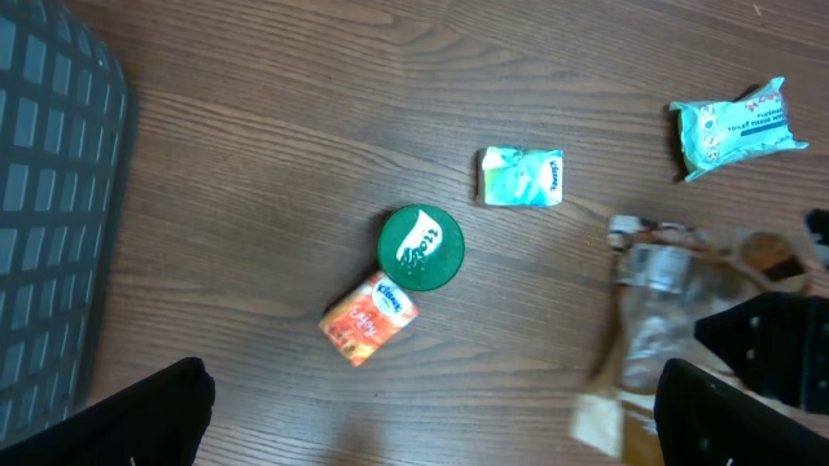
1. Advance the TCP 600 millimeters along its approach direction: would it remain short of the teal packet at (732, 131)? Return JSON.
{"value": false}
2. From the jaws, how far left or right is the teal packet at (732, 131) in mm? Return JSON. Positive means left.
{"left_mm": -297}
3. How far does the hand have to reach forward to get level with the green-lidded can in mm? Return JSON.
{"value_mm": 201}
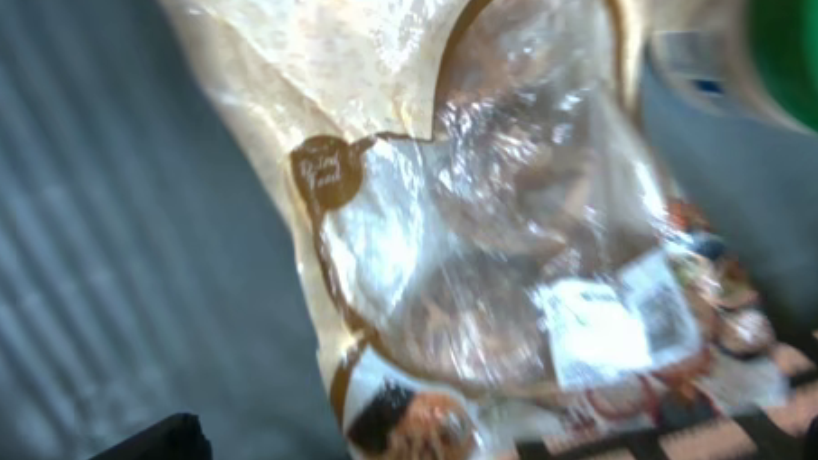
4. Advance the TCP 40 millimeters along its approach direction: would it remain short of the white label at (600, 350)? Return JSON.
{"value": true}
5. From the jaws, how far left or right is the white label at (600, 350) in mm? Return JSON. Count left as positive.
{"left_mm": -39}
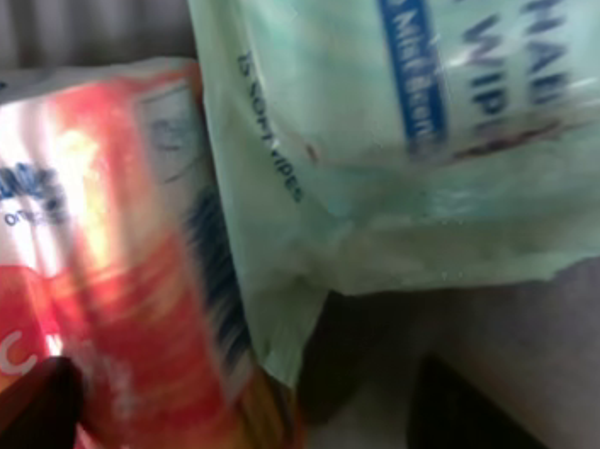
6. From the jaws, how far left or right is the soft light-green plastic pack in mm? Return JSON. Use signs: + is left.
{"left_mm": -28}
